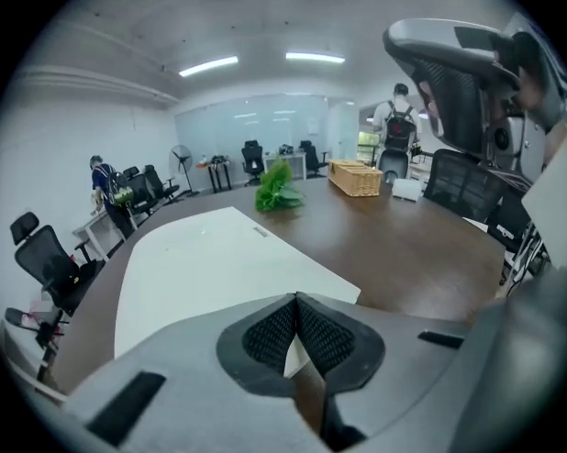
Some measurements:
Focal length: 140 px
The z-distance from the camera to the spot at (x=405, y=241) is 0.8 feet.
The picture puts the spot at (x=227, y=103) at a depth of 9.2 feet.
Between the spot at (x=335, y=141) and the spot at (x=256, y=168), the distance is 10.0 feet.
